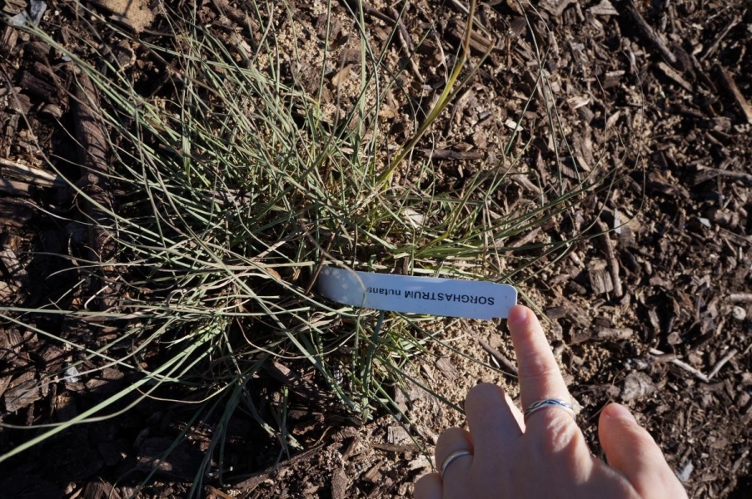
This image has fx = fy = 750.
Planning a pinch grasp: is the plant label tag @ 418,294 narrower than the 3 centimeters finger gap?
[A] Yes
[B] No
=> A
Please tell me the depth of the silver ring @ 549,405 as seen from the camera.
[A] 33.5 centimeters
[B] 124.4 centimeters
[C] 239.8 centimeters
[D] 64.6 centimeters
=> A
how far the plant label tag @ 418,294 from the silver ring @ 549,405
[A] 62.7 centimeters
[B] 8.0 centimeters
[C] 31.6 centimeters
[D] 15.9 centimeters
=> B
